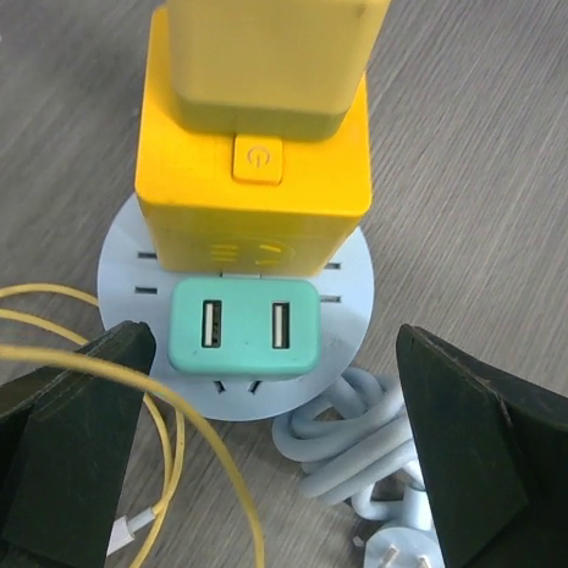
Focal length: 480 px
The axial distance from the jaws to the yellow cube at (248, 204) is 0.6 cm.
The gap between the jaw tips and the teal USB charger is about 2.8 cm.
Relative to the gripper, the plug at (397, 546) is on the right.
Measured left/right from the fingertips, the yellow cube at (248, 204) sits 0.5 cm left.
